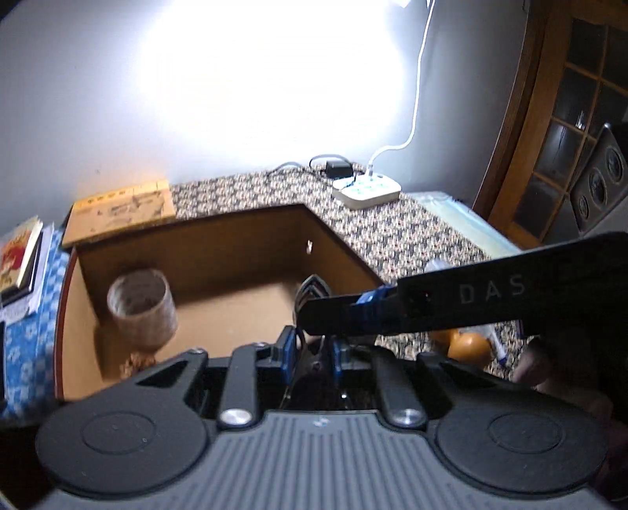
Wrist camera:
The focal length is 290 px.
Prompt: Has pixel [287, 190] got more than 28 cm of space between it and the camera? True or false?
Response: true

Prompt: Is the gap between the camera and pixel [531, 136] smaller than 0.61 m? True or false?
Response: false

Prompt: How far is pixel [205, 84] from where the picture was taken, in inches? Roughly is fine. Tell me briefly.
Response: The depth of pixel [205, 84] is 21 in.

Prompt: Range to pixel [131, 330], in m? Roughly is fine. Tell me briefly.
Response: The depth of pixel [131, 330] is 0.26 m.

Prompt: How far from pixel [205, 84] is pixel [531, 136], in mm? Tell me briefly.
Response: Pixel [205, 84] lies at a distance from pixel [531, 136] of about 1552 mm.

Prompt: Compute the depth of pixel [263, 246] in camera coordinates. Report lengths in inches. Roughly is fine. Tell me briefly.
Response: In this image, the depth of pixel [263, 246] is roughly 16 in.

